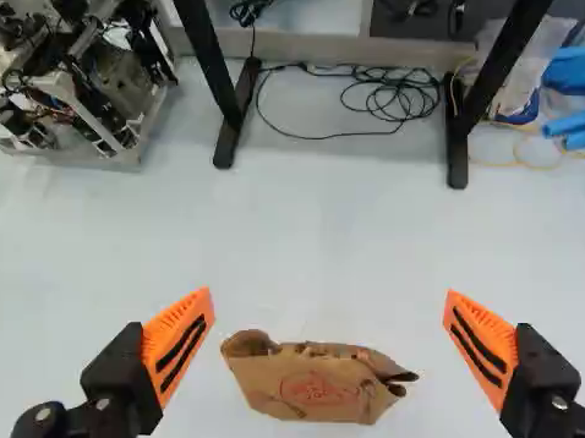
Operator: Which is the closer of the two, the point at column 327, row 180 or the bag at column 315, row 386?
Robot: The bag at column 315, row 386 sits closer.
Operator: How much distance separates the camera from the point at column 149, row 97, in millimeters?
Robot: 1200mm or so.
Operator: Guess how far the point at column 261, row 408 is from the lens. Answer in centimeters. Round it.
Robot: Somewhere near 68cm.
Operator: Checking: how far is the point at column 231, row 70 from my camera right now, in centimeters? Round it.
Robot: 136cm.
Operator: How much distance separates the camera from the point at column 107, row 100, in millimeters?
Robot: 972mm, roughly.
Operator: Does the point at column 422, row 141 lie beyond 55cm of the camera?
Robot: Yep
